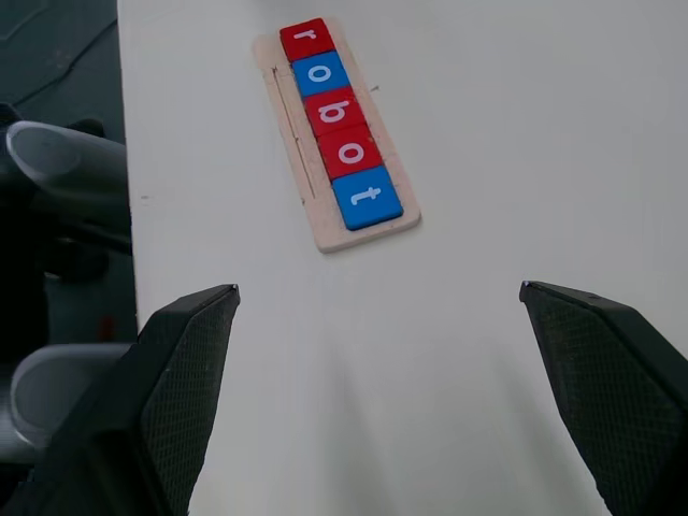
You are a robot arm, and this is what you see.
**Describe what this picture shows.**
Between two dark gripper fingers, a white table holds a light wooden rack of red and blue letter tiles spelling "robot".

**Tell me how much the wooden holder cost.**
The photo doesn't show what the wooden holder cost, so I can't tell.

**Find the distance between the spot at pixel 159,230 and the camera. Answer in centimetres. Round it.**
28

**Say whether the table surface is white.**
Yes, it's white.

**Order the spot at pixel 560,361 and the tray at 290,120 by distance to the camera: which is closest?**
spot at pixel 560,361

